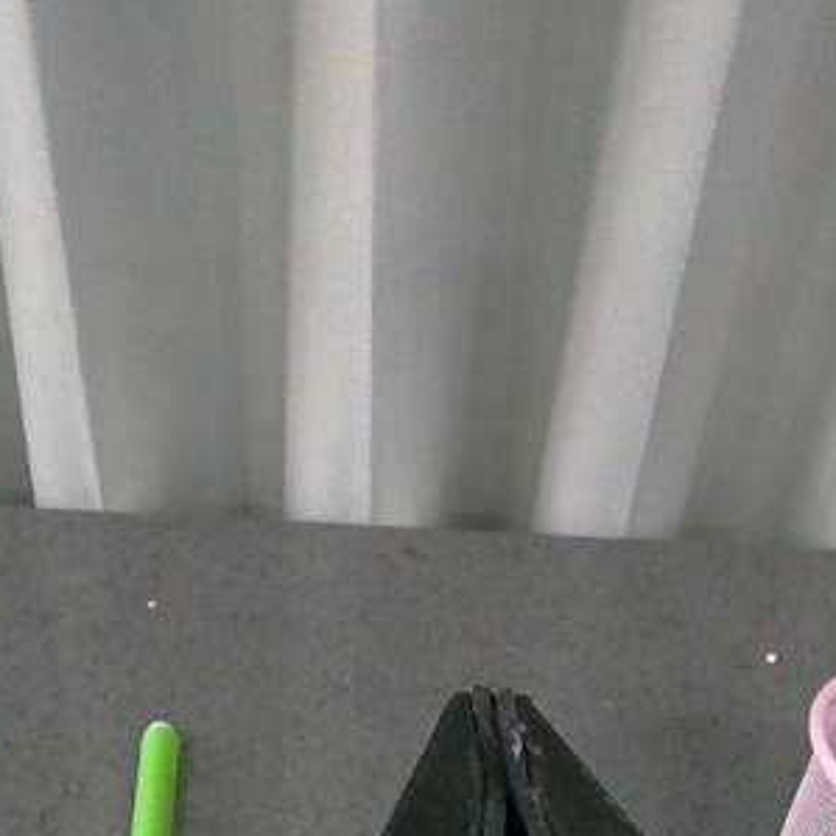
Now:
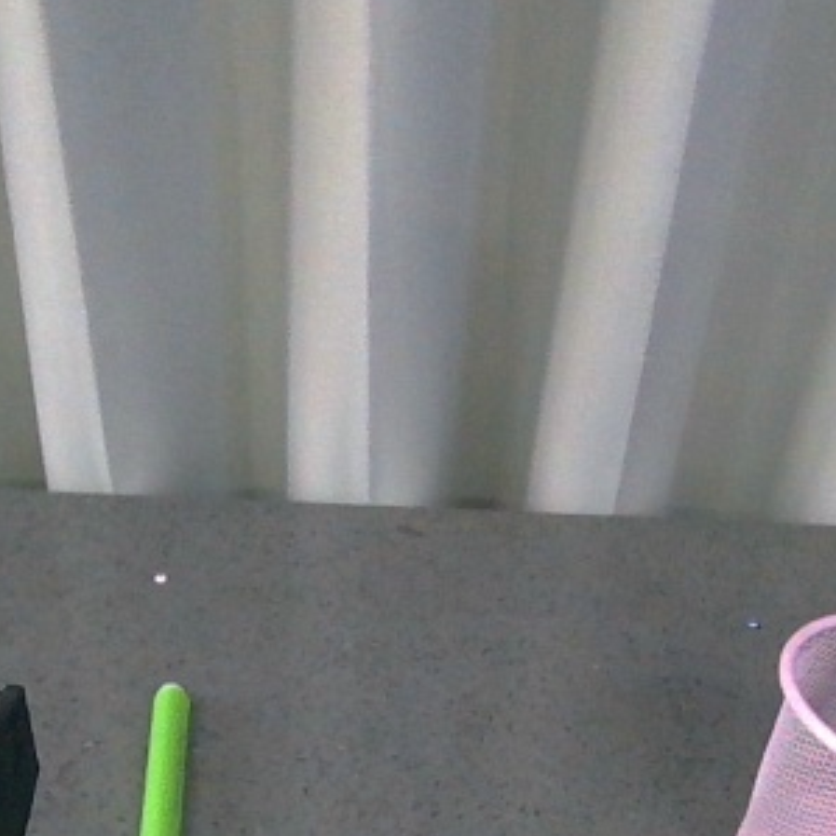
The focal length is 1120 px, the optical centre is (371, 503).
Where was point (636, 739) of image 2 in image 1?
[650, 784]
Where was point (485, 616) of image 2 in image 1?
[490, 647]
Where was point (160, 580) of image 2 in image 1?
[151, 605]
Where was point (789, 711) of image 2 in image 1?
[818, 769]
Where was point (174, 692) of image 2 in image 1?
[163, 731]
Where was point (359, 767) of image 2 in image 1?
[357, 814]
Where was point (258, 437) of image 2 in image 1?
[255, 452]
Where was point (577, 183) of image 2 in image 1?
[592, 193]
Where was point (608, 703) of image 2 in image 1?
[620, 744]
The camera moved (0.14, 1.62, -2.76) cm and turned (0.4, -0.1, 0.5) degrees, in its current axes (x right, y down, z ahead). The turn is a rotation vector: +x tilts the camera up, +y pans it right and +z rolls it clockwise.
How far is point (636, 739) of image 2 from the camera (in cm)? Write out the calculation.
In image 1: (650, 784)
Lens distortion: small
Without the rotation = (650, 784) rotated by (-0.4, 0.1, -0.5) degrees = (655, 790)
Shift in y = 790 - 739 = 51 px
Pixels from centre = 790 - 503 = 287 px
Depth = (focal length · move down - pixels from centre · move ahead) / shift = (1120 · 1.62 - 287 · (-2.76)) / 51 = (1814.4 - (-792.12)) / 51 = 2606.52 / 51 = 51.1 cm
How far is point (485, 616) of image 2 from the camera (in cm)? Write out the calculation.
In image 1: (490, 647)
Lens distortion: small
Without the rotation = (490, 647) rotated by (-0.4, 0.1, -0.5) degrees = (493, 654)
Shift in y = 654 - 616 = 38 px
Pixels from centre = 654 - 503 = 151 px
Depth = (focal length · move down - pixels from centre · move ahead) / shift = (1120 · 1.62 - 151 · (-2.76)) / 38 = (1814.4 - (-416.76)) / 38 = 2231.16 / 38 = 58.7 cm
